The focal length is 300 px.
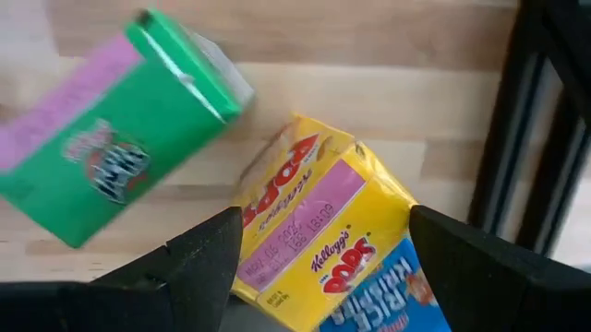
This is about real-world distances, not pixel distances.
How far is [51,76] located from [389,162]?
23.6 centimetres

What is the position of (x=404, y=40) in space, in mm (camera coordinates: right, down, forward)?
(70, -86, 200)

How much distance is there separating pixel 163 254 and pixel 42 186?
5.2cm

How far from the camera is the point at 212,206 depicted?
0.230 m

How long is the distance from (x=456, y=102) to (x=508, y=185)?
0.253 ft

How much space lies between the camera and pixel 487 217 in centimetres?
23.7

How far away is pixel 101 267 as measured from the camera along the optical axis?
0.785ft

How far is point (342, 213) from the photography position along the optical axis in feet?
0.349

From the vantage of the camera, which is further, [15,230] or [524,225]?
[524,225]

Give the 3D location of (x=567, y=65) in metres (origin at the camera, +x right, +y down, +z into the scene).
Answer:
(0.156, -0.060, 0.174)

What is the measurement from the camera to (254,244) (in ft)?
0.374

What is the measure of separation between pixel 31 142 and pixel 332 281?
0.106 m

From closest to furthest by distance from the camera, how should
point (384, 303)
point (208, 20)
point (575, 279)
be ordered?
point (575, 279)
point (384, 303)
point (208, 20)

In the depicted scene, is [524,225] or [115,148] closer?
[115,148]

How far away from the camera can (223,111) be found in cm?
9.0

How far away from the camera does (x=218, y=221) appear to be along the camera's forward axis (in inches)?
3.49

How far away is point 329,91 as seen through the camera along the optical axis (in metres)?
0.207

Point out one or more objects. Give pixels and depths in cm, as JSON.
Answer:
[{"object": "yellow cereal box", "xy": [322, 221], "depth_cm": 10.7}, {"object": "blue box", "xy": [383, 300], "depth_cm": 16.3}, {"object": "green box", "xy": [109, 136], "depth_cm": 8.5}]
